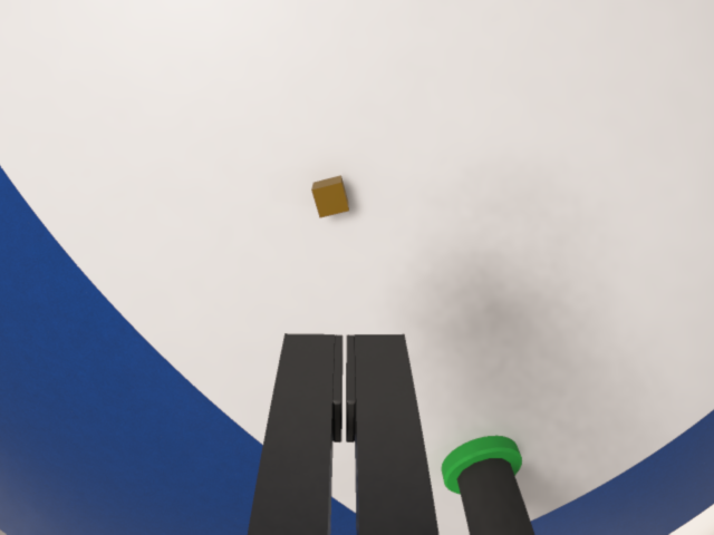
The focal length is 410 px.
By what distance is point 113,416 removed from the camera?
1.397 meters

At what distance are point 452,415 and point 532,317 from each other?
125mm

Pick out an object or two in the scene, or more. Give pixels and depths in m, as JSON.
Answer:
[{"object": "block", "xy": [330, 196], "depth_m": 0.253}]

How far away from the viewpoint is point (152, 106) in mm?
237

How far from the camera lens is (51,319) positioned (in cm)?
118.1

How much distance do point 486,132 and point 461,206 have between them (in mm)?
55

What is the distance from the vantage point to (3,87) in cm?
21.4

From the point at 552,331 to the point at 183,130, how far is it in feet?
1.104

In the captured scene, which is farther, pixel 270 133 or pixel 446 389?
pixel 446 389

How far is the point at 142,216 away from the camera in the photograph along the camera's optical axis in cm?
27.2

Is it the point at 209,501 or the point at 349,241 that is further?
the point at 209,501

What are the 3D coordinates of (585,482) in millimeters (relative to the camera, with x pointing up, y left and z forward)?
(-300, -323, 461)

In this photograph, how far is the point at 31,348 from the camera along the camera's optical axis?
123.9 cm

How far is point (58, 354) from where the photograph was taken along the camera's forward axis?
125.3 cm

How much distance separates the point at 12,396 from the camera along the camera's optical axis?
1.366 meters

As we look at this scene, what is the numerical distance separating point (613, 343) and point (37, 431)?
89.27 inches

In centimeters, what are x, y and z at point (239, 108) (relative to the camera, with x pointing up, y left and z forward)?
(10.3, 7.5, 24.3)
